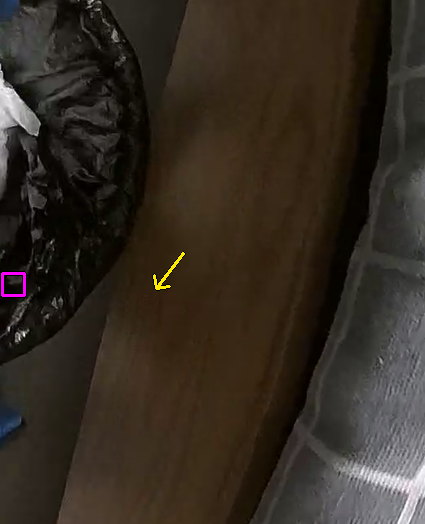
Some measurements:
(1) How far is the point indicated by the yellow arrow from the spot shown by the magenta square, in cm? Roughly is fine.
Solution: 11cm
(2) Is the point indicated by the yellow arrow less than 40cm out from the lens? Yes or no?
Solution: yes
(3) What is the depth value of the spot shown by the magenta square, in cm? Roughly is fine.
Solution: 30cm
